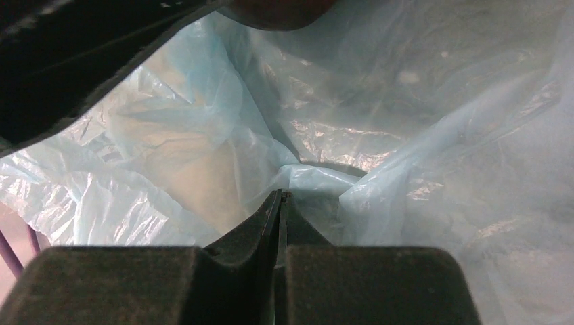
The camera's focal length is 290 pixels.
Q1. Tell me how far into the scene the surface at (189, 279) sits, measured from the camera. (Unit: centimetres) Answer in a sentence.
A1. The z-distance from the camera to the surface at (189, 279) is 3.1 cm.

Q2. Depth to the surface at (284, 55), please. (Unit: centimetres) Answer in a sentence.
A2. Seen from the camera, the surface at (284, 55) lies at a depth of 15.3 cm.

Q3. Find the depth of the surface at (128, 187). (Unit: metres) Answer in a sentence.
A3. Measured from the camera, the surface at (128, 187) is 0.221 m away.

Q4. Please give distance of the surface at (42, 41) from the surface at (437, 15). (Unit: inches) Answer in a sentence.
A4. The distance of the surface at (42, 41) from the surface at (437, 15) is about 5.0 in.

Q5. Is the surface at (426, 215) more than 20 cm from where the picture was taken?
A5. no

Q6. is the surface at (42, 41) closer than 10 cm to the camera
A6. yes

